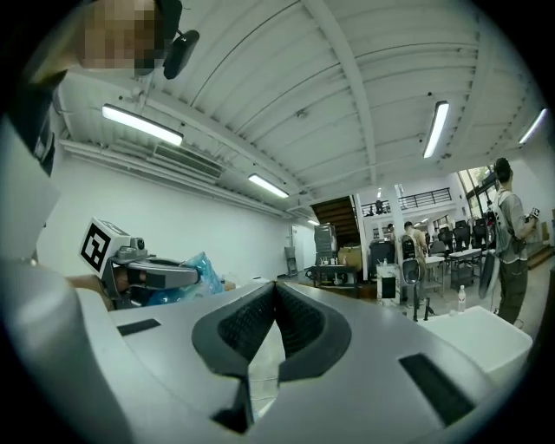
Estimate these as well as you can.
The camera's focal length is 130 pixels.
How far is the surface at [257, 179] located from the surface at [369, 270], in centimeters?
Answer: The segment joining the surface at [257, 179] and the surface at [369, 270] has a length of 338 centimeters.
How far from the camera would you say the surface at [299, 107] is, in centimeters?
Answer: The estimated depth of the surface at [299, 107] from the camera is 132 centimeters.
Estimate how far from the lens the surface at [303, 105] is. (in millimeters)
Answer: The surface at [303, 105] lies at roughly 1294 millimeters from the camera.
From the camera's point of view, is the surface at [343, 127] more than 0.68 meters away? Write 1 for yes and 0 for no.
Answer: 1
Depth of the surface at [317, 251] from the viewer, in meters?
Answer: The range from the camera to the surface at [317, 251] is 3.64 meters.
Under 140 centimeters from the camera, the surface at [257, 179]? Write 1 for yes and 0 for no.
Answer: 0
